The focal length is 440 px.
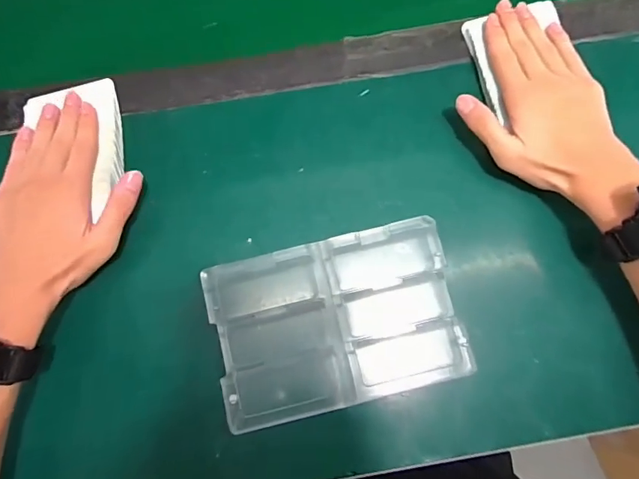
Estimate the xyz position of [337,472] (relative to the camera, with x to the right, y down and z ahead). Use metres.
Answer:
(0.015, 0.191, 0.362)

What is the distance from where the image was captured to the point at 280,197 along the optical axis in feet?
1.32

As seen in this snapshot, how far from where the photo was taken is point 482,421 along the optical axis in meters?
0.37

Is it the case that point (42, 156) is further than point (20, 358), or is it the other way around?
point (42, 156)

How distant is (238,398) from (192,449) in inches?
2.21

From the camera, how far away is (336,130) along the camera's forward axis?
412 mm

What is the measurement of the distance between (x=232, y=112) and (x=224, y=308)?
183 millimetres

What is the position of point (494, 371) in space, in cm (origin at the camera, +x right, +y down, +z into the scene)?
(14.8, 11.2, 37.4)

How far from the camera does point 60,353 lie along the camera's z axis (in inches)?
14.53

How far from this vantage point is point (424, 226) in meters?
0.38

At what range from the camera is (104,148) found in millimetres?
387

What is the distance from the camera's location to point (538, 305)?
1.238 ft

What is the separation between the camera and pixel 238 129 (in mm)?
413

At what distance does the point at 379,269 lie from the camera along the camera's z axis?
37.2cm

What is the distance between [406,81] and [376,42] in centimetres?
4.8

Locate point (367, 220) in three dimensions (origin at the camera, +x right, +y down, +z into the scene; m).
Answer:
(0.043, -0.017, 0.396)

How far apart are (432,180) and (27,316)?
13.50 inches

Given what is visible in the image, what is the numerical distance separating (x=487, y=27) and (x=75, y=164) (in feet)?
1.25

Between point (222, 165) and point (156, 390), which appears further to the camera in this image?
point (222, 165)

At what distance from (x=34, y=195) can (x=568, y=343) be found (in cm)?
45.6

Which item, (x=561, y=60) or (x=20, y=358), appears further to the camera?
(x=561, y=60)
